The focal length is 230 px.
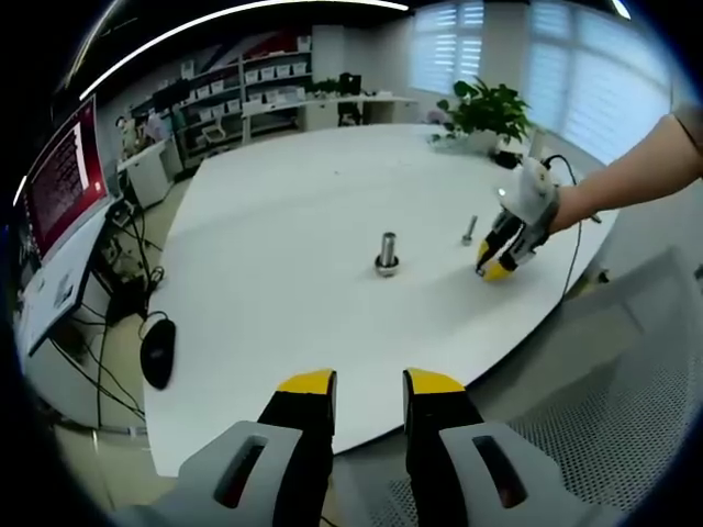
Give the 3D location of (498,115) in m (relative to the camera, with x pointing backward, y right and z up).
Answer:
(-0.673, 0.530, 0.608)

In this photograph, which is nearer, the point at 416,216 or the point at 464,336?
the point at 464,336

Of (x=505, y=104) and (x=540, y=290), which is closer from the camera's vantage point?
(x=540, y=290)

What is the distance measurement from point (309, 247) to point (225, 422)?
12.03 inches

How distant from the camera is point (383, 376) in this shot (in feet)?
0.814

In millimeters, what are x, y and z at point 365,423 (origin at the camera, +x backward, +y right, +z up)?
(-209, -1, -166)

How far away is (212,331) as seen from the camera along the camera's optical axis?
0.274m

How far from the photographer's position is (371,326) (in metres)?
0.294

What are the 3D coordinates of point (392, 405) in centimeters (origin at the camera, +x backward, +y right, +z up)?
(-22.3, 3.0, -15.2)

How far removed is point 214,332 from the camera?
10.76 inches

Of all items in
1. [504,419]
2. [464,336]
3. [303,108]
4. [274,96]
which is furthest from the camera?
[274,96]

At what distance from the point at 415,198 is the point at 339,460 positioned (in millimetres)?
523

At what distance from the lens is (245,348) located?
26.2 cm

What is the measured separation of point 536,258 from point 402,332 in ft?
1.134

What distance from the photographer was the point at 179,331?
26.6 centimetres

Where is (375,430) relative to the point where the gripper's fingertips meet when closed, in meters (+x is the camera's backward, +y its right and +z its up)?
(-0.079, 0.012, -0.123)

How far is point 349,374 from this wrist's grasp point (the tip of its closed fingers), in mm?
145

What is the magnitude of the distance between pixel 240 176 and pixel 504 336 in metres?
0.809

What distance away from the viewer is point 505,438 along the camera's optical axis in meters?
0.048

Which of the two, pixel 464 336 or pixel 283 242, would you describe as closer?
pixel 464 336

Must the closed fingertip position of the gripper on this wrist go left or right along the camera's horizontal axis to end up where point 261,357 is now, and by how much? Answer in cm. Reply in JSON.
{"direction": "left", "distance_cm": 12.8}

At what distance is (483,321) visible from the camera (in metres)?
0.298

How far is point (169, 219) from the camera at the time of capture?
2001 mm

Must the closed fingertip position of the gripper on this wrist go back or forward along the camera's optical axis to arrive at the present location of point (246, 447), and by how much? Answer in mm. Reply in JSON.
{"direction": "back", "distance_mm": 75}

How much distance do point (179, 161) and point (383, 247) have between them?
408.7 cm

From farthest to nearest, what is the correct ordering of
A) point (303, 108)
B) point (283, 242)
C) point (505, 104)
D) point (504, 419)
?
point (303, 108)
point (505, 104)
point (283, 242)
point (504, 419)

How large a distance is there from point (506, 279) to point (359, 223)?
11.61 inches
